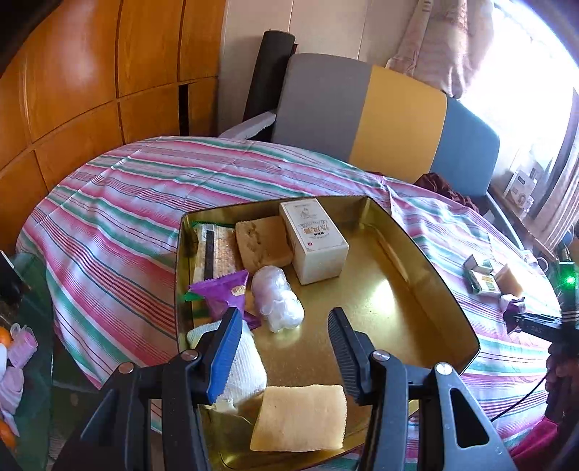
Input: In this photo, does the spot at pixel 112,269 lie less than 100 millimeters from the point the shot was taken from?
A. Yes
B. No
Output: B. No
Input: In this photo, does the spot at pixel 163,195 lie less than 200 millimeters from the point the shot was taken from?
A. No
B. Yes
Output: A. No
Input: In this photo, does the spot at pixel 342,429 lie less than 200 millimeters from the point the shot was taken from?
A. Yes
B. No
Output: A. Yes
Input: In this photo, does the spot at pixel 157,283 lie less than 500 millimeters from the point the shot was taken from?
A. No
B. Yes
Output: B. Yes
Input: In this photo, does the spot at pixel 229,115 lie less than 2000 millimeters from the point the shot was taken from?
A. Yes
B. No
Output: A. Yes
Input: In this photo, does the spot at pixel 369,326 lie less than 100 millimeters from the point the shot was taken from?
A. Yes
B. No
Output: B. No
